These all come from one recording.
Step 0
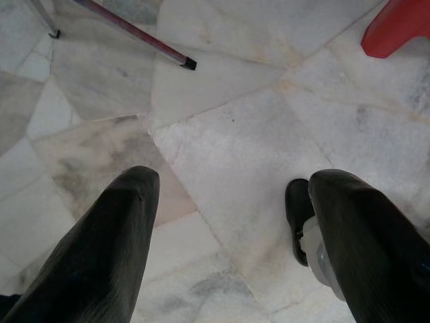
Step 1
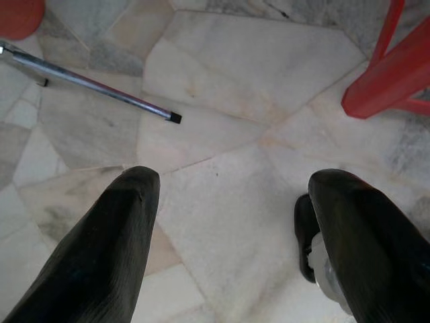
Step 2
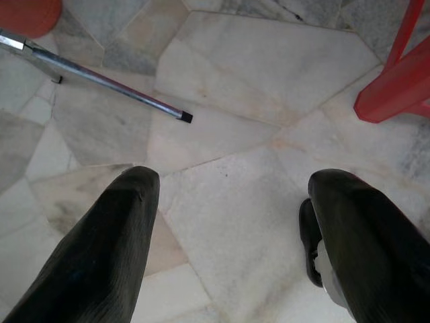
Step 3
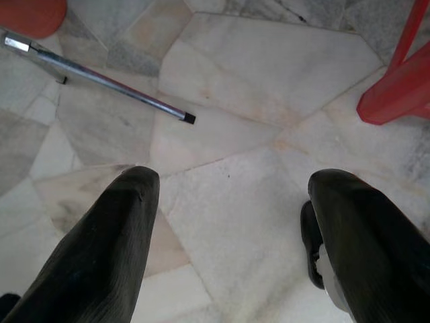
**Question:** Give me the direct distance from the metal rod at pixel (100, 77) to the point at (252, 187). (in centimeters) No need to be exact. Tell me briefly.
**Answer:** Around 41 cm, point to point.

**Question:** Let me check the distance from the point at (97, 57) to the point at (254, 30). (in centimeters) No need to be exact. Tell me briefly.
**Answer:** Looks like 44 cm.

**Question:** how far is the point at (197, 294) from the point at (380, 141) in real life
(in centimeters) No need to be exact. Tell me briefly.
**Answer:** Roughly 56 cm.

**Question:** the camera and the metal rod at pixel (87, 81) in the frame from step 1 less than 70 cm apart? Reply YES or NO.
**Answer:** YES

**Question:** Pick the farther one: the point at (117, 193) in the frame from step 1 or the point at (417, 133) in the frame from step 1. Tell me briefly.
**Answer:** The point at (417, 133) in the frame from step 1 is further away.

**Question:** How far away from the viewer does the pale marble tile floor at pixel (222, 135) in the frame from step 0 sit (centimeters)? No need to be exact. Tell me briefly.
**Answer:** Somewhere near 67 cm.

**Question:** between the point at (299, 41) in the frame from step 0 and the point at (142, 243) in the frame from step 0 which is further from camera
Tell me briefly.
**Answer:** Probably the point at (299, 41) in the frame from step 0.

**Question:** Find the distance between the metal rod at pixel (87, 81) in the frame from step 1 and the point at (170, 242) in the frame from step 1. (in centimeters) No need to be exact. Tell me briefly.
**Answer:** About 41 cm, straight-line.

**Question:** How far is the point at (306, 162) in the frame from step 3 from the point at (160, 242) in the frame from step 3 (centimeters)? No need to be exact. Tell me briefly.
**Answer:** Roughly 41 cm in a straight line.

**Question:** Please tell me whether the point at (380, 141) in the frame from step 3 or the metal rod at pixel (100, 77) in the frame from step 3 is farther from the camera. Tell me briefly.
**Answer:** the point at (380, 141) in the frame from step 3

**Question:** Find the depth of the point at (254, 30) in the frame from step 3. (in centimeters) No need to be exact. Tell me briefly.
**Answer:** 69 cm or so.

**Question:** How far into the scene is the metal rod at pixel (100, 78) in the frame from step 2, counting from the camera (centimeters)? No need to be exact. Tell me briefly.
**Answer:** I'd say 53 cm.

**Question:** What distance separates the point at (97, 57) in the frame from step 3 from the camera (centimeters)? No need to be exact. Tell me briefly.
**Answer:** Estimated at 77 cm.

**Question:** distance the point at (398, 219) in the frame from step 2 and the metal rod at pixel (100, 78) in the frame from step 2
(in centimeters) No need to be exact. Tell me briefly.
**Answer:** I get 57 cm.

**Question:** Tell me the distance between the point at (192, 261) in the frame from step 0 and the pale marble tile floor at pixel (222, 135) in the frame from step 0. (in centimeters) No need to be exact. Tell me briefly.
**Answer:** ~32 cm

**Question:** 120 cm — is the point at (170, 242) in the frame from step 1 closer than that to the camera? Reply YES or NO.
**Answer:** YES

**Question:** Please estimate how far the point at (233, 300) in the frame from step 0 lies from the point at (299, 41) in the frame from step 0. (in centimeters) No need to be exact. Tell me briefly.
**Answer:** Best guess: 63 cm.

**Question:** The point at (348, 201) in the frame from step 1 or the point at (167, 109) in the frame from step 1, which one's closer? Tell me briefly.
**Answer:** Closer: the point at (348, 201) in the frame from step 1

